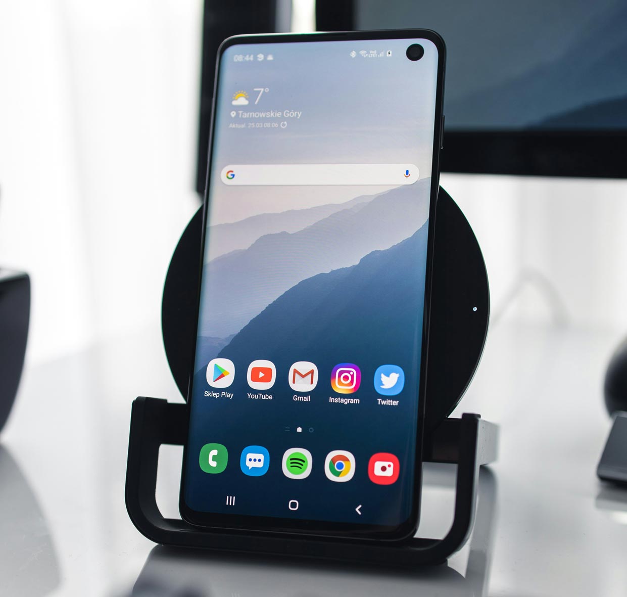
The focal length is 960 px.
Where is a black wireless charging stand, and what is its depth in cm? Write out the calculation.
Location: (439, 429)
Endpoints: (129, 479), (479, 357)
Size in pixels = sqrt((479 - 129)**2 + (479 - 357)**2) = 371 px
Actual size ~ 11.3 cm
Depth = focal length * actual size / size in pixels = 960 * 11.3 / 371 = 29.2 cm
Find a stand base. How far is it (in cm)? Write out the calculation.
Location: (408, 552)
Endpoints: (127, 487), (473, 502)
Size in pixels = sqrt((473 - 127)**2 + (502 - 487)**2) = 346 px
Actual size ~ 9.7 cm
Depth = focal length * actual size / size in pixels = 960 * 9.7 / 346 = 26.9 cm
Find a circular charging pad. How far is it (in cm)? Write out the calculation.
Location: (444, 327)
Endpoints: (163, 302), (487, 312)
Size in pixels = sqrt((487 - 163)**2 + (312 - 302)**2) = 324 px
Actual size ~ 10.2 cm
Depth = focal length * actual size / size in pixels = 960 * 10.2 / 324 = 30.2 cm
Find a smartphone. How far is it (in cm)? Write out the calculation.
Location: (315, 285)
Endpoints: (296, 530), (338, 33)
Size in pixels = sqrt((338 - 296)**2 + (530 - 33)**2) = 499 px
Actual size ~ 15.1 cm
Depth = focal length * actual size / size in pixels = 960 * 15.1 / 499 = 29.1 cm
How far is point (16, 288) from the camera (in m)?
0.357
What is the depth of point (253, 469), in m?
0.279
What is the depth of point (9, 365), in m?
0.356
